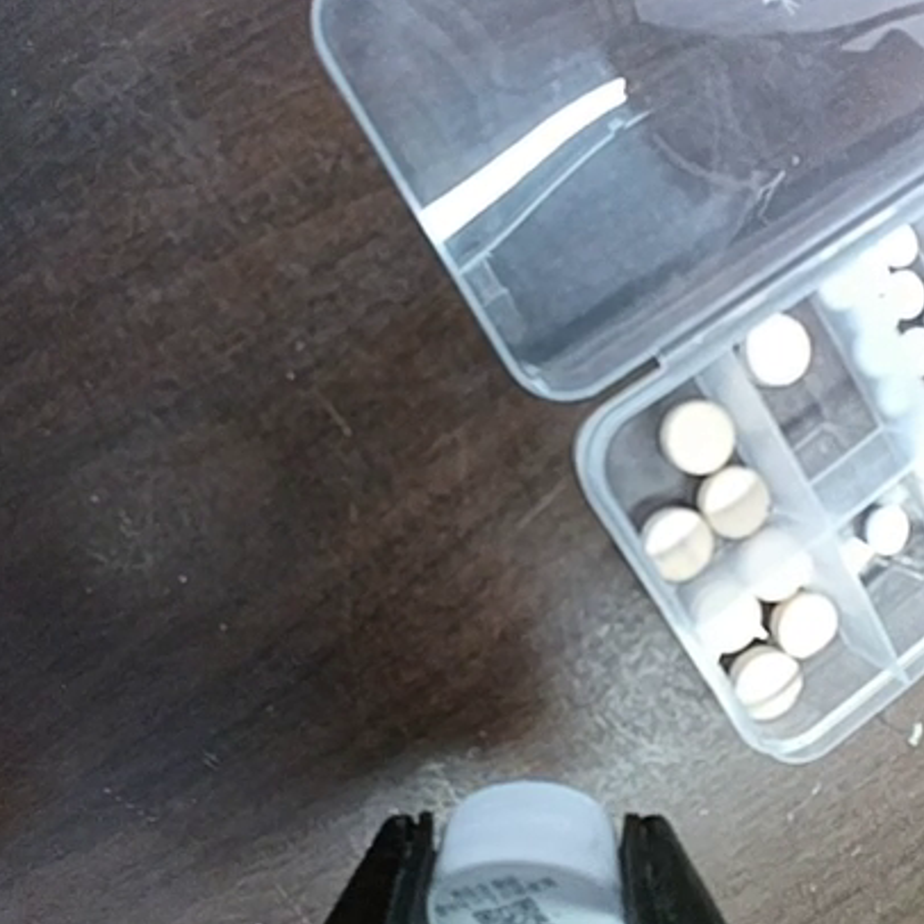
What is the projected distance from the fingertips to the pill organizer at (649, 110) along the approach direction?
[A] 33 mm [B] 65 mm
B
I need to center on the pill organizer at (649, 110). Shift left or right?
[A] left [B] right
B
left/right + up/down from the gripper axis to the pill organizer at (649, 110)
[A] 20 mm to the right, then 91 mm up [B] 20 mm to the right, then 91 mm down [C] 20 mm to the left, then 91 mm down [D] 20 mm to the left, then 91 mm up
A
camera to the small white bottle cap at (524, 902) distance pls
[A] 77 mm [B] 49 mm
A
